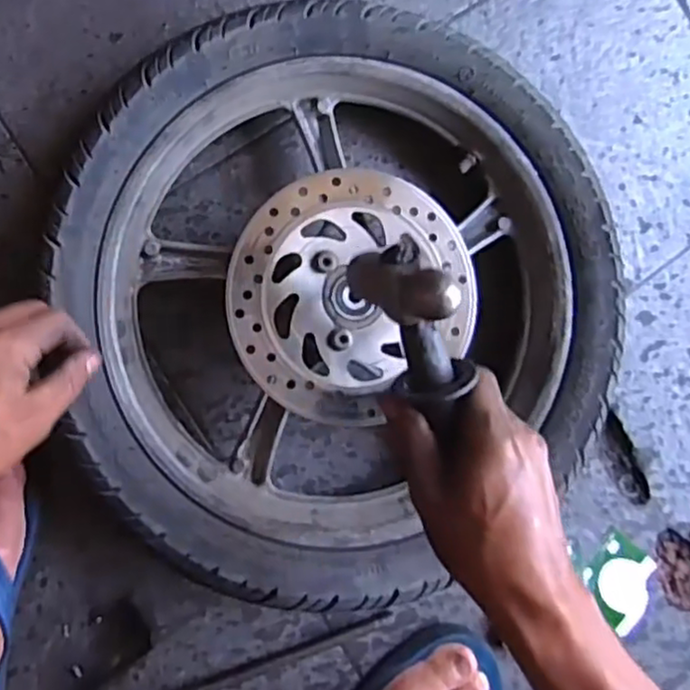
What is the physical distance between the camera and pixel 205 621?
571mm

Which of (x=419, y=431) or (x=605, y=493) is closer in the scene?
(x=419, y=431)

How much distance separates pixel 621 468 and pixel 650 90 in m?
0.348

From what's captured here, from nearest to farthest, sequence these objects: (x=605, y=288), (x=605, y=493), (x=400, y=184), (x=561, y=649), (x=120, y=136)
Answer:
(x=561, y=649) → (x=120, y=136) → (x=400, y=184) → (x=605, y=288) → (x=605, y=493)

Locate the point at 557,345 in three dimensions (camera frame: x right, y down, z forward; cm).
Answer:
(16.3, -0.7, 56.1)

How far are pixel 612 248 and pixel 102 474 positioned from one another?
0.423m

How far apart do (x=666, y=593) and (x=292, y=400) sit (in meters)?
0.405

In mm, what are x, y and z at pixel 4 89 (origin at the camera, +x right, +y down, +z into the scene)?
(-279, -208, 478)

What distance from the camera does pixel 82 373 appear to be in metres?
0.398

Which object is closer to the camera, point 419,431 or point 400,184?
point 419,431

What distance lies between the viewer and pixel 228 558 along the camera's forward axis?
0.494 m

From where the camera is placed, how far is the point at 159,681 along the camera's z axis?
0.561 metres

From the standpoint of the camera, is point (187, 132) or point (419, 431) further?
point (187, 132)

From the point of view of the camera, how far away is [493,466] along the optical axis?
1.244 ft

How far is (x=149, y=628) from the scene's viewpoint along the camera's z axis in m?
0.557

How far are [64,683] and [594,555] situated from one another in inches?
17.92

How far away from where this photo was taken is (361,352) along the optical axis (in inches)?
19.55

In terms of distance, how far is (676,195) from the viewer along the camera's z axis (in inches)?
25.56

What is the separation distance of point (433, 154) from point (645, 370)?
0.913 ft

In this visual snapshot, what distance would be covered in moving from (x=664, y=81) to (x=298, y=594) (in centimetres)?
55.5

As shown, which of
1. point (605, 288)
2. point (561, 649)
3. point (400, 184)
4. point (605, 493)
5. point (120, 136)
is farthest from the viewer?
point (605, 493)

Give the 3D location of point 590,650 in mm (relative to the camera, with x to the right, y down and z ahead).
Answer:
(115, 143, 376)

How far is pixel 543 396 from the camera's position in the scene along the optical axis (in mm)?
563
